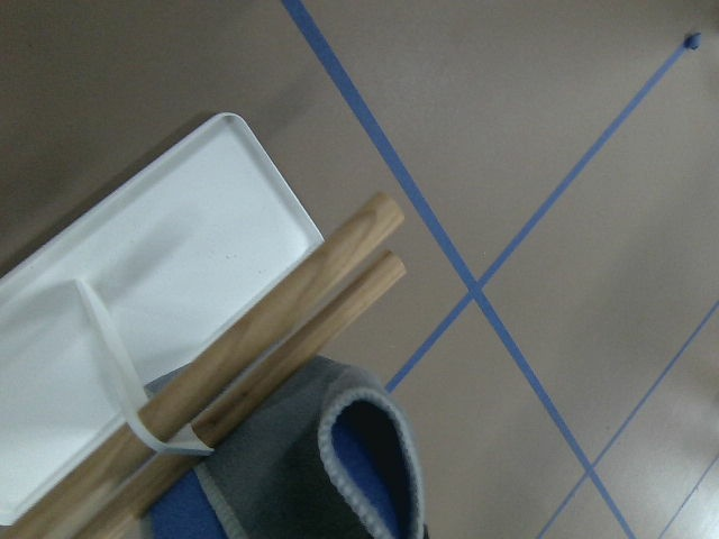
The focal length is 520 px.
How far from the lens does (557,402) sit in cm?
58.3

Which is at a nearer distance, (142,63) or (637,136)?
(142,63)

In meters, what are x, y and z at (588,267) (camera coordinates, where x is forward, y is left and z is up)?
(0.529, -0.231, 0.005)

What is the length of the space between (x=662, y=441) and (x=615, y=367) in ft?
0.865

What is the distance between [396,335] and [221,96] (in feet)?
0.724

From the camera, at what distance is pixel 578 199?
19.08 inches

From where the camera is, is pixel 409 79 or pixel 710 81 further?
pixel 710 81

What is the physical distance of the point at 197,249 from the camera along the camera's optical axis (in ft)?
0.993

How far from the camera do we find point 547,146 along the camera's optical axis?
43.8 cm

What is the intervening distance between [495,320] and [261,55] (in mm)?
307

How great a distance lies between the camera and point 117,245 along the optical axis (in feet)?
0.911

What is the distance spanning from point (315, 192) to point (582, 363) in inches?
15.92

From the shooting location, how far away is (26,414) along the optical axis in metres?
0.281

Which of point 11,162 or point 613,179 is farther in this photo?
point 613,179

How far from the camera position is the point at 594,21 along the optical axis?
42.0cm

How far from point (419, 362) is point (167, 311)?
0.711 feet

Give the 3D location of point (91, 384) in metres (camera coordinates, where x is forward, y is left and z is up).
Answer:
(0.295, 0.151, -0.063)

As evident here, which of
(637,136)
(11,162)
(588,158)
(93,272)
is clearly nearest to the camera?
(11,162)

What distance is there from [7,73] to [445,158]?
0.267m

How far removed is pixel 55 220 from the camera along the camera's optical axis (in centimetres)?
26.0

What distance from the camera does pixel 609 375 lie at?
0.630 m

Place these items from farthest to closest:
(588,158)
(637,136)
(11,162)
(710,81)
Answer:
(710,81), (637,136), (588,158), (11,162)

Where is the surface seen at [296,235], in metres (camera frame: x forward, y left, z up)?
(0.334, 0.041, 0.024)
